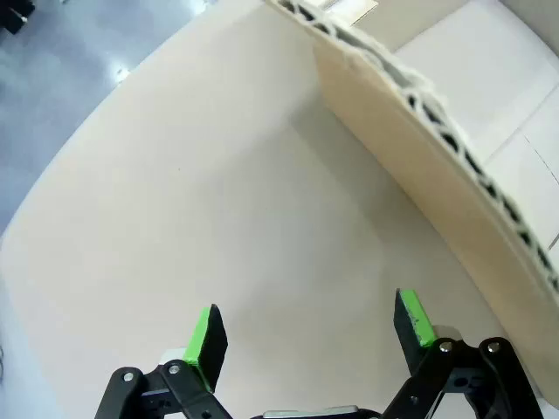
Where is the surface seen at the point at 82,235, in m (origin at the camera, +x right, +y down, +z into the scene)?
(-0.216, 0.025, 0.305)

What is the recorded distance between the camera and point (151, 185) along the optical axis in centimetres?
28.9

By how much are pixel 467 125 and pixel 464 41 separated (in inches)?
3.64

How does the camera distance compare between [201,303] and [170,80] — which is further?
[170,80]

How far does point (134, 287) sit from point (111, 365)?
9.8 cm

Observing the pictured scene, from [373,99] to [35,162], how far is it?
7.143 ft

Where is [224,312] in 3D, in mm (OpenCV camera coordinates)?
(-45, 85, 257)

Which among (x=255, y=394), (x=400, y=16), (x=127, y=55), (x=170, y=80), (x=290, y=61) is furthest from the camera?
(x=127, y=55)

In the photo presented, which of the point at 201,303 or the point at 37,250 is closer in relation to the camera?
the point at 201,303

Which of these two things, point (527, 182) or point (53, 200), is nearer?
point (527, 182)

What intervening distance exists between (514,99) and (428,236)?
15.8 centimetres

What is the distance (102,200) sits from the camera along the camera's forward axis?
30.3 centimetres

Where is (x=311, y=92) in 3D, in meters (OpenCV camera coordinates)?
(0.030, -0.106, 0.263)

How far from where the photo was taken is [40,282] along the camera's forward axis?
0.317m

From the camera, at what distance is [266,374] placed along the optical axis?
0.793 ft

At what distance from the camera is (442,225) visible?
206mm

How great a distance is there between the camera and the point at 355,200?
244mm

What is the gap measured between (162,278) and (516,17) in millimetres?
457

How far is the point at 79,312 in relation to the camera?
0.968 feet

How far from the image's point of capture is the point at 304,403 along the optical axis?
0.757 ft

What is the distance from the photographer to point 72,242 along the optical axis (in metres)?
0.308

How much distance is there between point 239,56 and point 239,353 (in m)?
0.277

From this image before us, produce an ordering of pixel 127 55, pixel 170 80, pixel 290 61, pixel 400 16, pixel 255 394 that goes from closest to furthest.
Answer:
pixel 400 16, pixel 255 394, pixel 290 61, pixel 170 80, pixel 127 55
